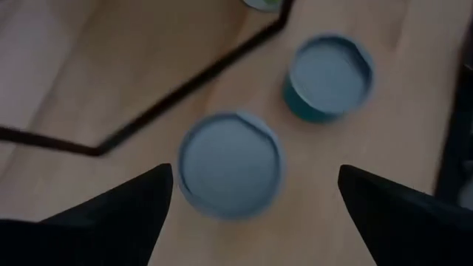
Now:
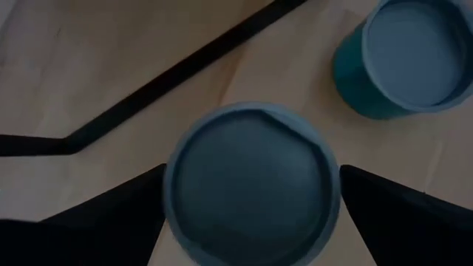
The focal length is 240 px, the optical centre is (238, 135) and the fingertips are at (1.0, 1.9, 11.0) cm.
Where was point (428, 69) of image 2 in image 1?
[344, 84]
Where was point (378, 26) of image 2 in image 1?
[303, 61]
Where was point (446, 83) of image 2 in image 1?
[356, 92]
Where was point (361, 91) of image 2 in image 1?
[297, 103]
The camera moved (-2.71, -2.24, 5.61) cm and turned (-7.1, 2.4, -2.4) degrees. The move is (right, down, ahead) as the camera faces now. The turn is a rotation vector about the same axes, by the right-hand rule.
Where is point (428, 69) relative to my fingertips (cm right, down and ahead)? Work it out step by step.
In image 1: (344, 84)
Lens distortion: small
Corrected for the turn = (344, 84) rotated by (7.1, -2.4, 2.4) degrees = (338, 58)
Shift in x = 338 − 428 = -90 px
Pixels from centre = 338 − 238 = 100 px
Depth = (focal length × move right − pixels from centre × move ahead) ÷ shift = (240 × (-2.71) − 100 × 5.61) ÷ (-90) = (-650.4 − 561) ÷ (-90) = -1211.4 ÷ (-90) = 13.5 cm
Right of the camera ≈ 10.9 cm
Down from the camera ≈ -3.7 cm
Offset = (right, down, depth) − fingertips = (10.9, -3.7, 13.5) − (1.0, 1.9, 11.0) = (9.9, -5.6, 2.5) cm
Between the fingers? no
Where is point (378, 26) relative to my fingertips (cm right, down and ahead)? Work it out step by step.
In image 1: (303, 61)
Lens distortion: small
Corrected for the turn = (303, 61) rotated by (7.1, -2.4, 2.4) degrees = (299, 31)
Shift in x = 299 − 378 = -79 px
Pixels from centre = 299 − 238 = 61 px
Depth = (focal length × move right − pixels from centre × move ahead) ÷ shift = (240 × (-2.71) − 61 × 5.61) ÷ (-79) = (-650.4 − 342.21) ÷ (-79) = -992.61 ÷ (-79) = 12.6 cm
Right of the camera ≈ 7.5 cm
Down from the camera ≈ -5.8 cm
Offset = (right, down, depth) − fingertips = (7.5, -5.8, 12.6) − (1.0, 1.9, 11.0) = (6.5, -7.7, 1.6) cm
Between the fingers? no
